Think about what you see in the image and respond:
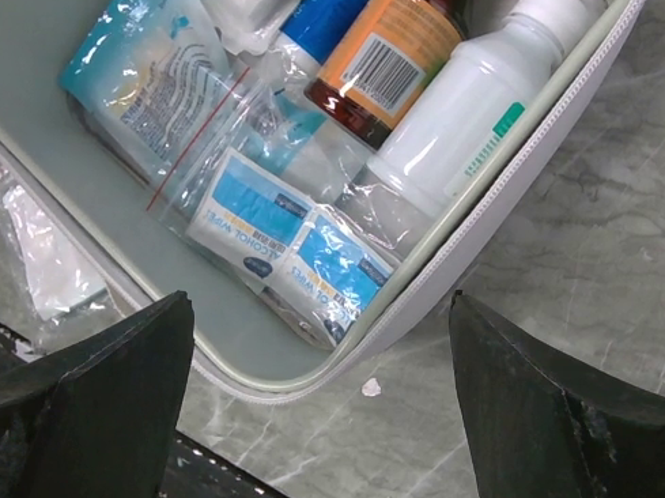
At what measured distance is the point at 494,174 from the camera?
0.173 meters

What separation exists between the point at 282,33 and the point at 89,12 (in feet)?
0.424

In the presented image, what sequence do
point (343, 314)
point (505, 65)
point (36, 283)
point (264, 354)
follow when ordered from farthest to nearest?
point (36, 283)
point (343, 314)
point (264, 354)
point (505, 65)

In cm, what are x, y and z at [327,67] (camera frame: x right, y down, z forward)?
(-0.2, -7.7, 22.6)

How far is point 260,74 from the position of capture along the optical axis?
258mm

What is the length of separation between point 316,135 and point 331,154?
12 millimetres

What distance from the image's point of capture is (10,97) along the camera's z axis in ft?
0.898

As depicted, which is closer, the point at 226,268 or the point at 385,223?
the point at 385,223

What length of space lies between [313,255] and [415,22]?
109 millimetres

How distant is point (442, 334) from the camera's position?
254 mm

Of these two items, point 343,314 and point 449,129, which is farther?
point 343,314

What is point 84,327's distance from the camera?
32.9cm

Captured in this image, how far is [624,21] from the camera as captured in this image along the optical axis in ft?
0.504

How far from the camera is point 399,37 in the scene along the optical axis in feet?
0.697

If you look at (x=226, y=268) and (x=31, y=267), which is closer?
(x=226, y=268)

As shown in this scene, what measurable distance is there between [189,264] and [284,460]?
11.5cm

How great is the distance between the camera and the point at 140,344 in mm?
111

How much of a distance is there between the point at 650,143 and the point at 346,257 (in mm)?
140

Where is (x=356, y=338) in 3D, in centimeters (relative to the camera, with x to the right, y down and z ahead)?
(0.8, 3.1, 18.5)

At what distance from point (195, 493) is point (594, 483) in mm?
280

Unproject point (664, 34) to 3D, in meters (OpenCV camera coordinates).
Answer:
(0.142, -0.092, 0.223)

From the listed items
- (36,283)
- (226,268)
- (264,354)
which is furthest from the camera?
(36,283)

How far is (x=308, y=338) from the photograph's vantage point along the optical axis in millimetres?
261
